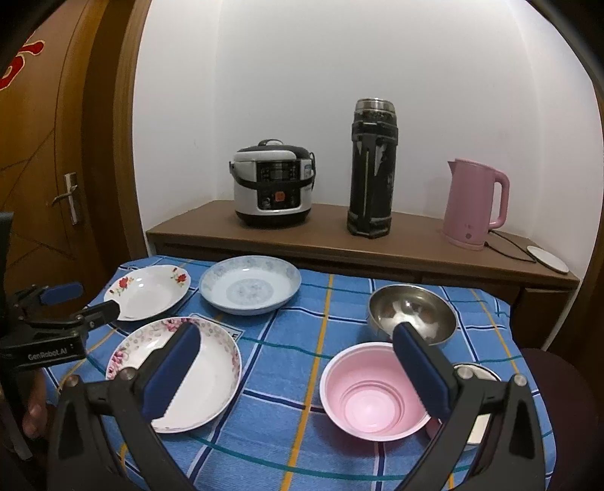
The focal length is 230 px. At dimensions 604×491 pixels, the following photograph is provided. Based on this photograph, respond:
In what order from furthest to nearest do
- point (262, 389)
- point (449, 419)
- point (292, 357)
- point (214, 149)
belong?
point (214, 149), point (292, 357), point (262, 389), point (449, 419)

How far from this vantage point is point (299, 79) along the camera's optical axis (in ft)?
2.12

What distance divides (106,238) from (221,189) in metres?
0.51

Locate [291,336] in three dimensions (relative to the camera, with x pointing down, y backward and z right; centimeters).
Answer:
(10.8, -30.7, -0.5)

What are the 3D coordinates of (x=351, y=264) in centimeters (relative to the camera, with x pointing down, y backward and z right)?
(1.4, -48.0, 11.9)

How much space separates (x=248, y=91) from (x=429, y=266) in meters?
0.84

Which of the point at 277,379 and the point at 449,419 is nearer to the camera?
the point at 449,419

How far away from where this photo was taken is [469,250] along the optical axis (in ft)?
1.58

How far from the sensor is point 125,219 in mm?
481

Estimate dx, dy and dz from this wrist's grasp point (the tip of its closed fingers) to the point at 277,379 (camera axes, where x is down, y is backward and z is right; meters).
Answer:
(0.105, -0.115, -0.022)

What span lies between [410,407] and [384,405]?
31 mm

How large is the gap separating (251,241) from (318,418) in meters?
0.39

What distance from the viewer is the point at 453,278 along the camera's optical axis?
432 mm

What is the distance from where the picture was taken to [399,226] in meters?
0.63

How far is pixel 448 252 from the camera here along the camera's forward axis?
1.534 feet

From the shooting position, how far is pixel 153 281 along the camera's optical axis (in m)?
0.41

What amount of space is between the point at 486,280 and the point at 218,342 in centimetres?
57.7

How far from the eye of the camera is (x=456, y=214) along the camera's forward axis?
0.50 m

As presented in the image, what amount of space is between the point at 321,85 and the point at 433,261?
679 mm

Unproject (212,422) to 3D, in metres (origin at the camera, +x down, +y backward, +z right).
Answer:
(0.168, -0.183, -0.085)

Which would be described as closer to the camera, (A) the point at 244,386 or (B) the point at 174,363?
(B) the point at 174,363

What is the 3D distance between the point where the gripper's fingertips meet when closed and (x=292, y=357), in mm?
170

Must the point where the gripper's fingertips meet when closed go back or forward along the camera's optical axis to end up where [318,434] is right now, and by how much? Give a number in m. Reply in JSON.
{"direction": "forward", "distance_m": 0.051}

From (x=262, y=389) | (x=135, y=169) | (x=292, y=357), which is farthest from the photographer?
(x=135, y=169)

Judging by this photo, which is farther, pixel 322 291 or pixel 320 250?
pixel 320 250

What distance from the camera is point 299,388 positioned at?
0.23m

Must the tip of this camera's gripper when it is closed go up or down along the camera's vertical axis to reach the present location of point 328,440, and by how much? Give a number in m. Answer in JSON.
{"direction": "down", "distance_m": 0.141}
